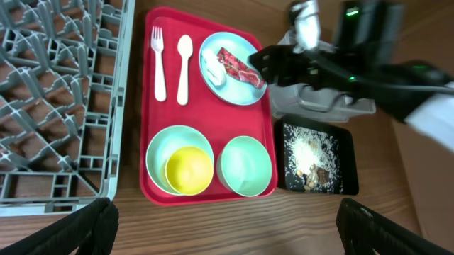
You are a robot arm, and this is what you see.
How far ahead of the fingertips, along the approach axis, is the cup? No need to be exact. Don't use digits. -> Twenty-two centimetres
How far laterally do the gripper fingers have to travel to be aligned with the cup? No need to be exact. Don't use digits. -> Left by six centimetres
